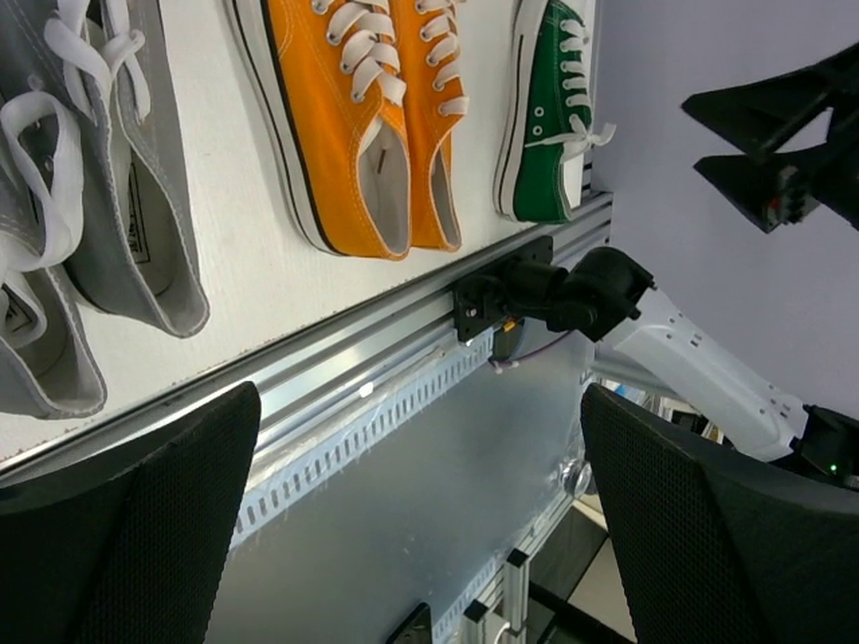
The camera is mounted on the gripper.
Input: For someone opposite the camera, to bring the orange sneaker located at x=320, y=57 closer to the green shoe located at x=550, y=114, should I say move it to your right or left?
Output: Left.
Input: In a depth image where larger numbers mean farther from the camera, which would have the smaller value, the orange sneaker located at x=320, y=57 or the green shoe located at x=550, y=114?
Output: The orange sneaker.
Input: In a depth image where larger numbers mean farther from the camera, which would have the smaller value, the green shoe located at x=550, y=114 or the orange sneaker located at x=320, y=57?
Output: The orange sneaker.
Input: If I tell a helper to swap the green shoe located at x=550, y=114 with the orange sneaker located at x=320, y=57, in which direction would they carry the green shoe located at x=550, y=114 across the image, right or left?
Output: Left.
